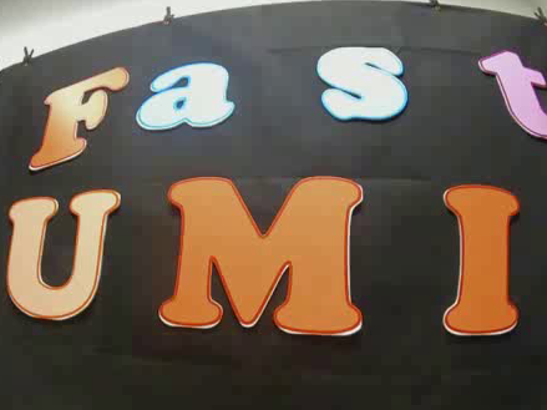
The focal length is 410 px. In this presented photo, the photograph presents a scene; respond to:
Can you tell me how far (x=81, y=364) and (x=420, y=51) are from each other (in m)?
1.089

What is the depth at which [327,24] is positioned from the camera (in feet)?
3.169

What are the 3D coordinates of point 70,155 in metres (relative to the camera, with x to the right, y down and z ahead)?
(-0.459, -0.149, 0.831)

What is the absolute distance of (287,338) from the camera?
0.601 m

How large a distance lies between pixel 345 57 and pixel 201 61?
1.150 feet

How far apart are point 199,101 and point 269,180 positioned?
0.293m

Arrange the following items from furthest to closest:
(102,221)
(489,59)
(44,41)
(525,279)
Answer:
(44,41) > (489,59) > (102,221) > (525,279)

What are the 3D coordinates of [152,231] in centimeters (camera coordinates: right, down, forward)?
(-22.3, 5.2, 71.2)

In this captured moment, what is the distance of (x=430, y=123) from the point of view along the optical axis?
758 mm

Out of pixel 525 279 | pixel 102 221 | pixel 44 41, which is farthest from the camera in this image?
pixel 44 41

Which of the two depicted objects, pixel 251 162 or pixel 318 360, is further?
pixel 251 162

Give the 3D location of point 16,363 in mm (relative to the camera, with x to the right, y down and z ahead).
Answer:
(-506, 344, 607)

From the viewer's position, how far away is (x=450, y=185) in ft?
2.237

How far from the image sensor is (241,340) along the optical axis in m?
0.607

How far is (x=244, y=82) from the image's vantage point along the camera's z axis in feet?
2.878

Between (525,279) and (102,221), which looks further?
(102,221)

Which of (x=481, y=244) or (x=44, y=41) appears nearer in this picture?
(x=481, y=244)

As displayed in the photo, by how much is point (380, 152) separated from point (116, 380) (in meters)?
0.680

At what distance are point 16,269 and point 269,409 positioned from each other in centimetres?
60.6

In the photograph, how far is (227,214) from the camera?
0.705 m

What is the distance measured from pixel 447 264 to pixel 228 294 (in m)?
0.377

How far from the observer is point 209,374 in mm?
589

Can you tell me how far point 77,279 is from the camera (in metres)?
0.679
